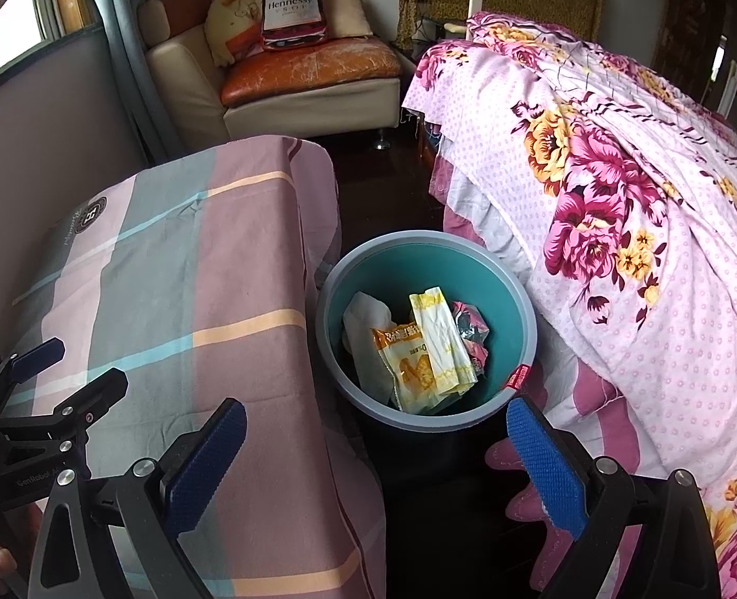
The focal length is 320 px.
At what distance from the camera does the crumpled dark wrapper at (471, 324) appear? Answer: ~37.6 cm
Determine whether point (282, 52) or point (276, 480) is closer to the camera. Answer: point (276, 480)
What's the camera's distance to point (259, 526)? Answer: ~17.4 cm
